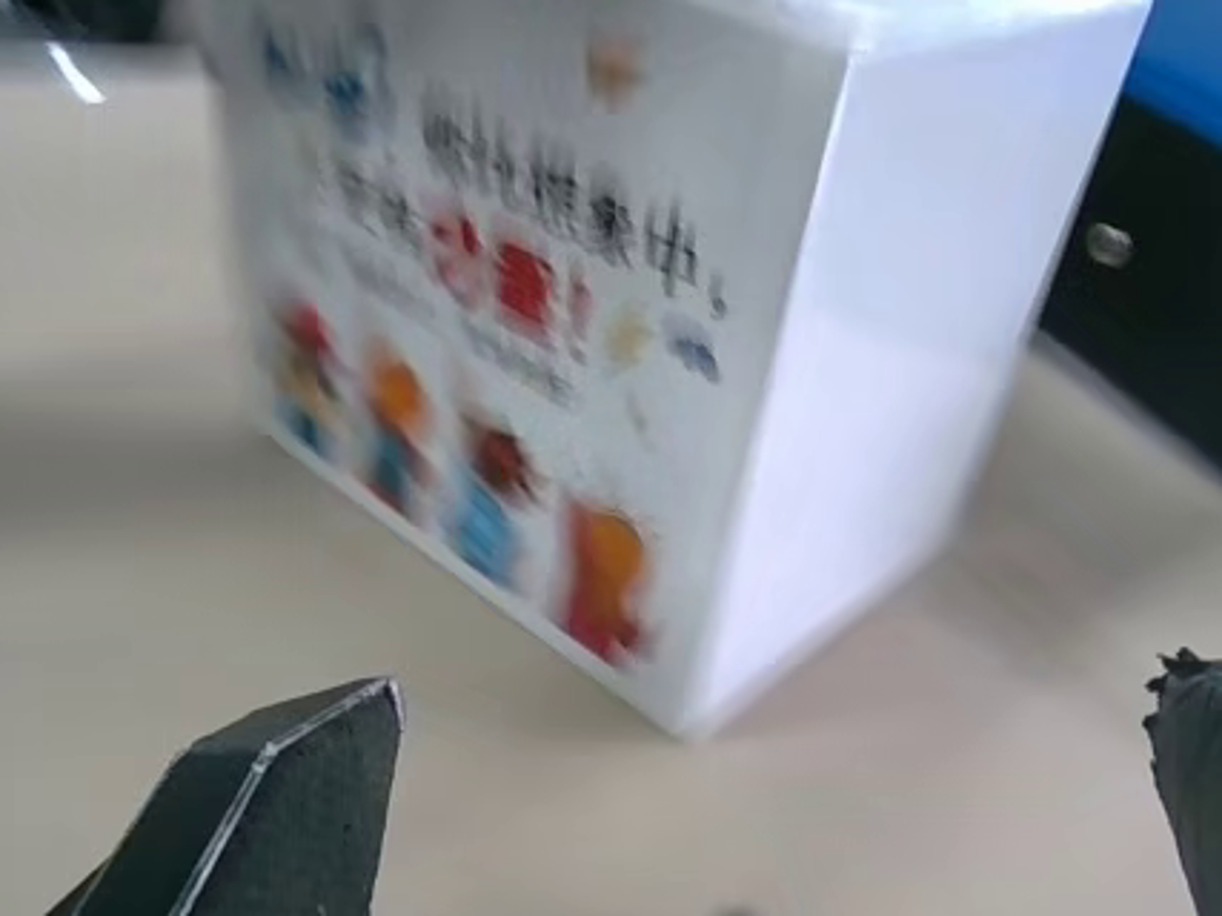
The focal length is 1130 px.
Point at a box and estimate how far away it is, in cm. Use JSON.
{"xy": [631, 307], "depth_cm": 20.6}
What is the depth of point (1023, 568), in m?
0.323
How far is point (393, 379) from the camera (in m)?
0.261
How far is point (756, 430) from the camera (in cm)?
20.0
